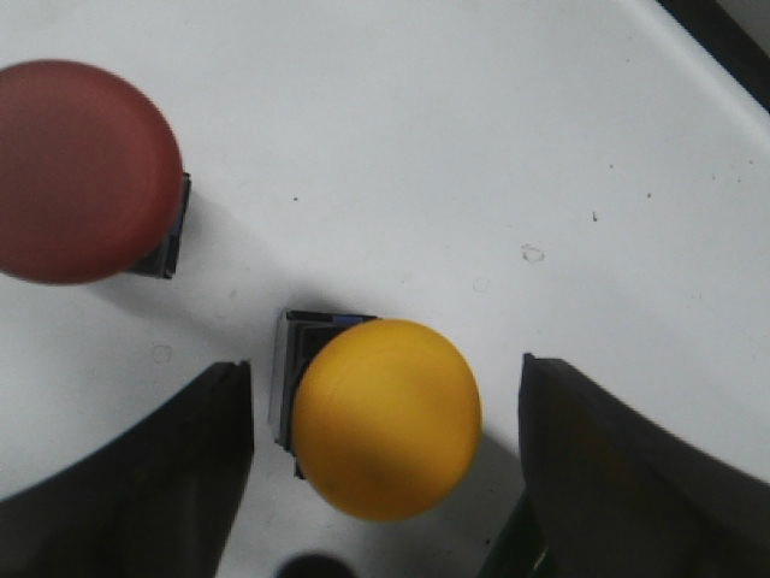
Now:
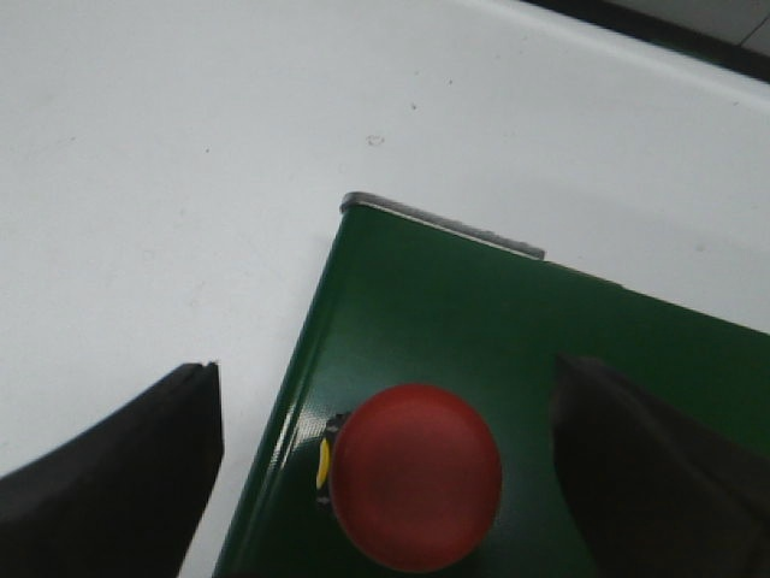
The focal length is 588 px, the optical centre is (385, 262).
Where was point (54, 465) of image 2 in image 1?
on the gripper
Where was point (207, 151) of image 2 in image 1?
[300, 199]
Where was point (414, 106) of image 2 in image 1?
[595, 217]
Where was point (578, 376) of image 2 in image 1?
on the gripper
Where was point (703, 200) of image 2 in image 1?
out of view
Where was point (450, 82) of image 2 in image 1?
[648, 196]
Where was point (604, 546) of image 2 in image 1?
on the gripper
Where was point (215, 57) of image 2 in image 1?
[351, 41]
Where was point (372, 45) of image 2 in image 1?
[569, 102]
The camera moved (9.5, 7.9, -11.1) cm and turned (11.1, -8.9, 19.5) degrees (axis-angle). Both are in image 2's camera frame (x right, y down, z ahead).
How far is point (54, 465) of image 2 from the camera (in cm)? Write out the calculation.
Match in image 1: it moves with the camera, so can't triangulate
Depth ~ 7.5 cm
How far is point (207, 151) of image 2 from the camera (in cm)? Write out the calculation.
Match in image 1: (300, 199)
Lens distortion: small
With the camera's turn undone = (300, 199) rotated by (-11.1, 8.9, -19.5) degrees = (394, 328)
Shift in x = 394 - 207 = 187 px
Pixels from centre = 394 - 385 = 9 px
Depth = (focal length * move right - pixels from centre * move ahead) / shift = (588 * 9.5 - 9 * (-11.1)) / 187 = (5586 - (-99.9)) / 187 = 5685.9 / 187 = 30.4 cm
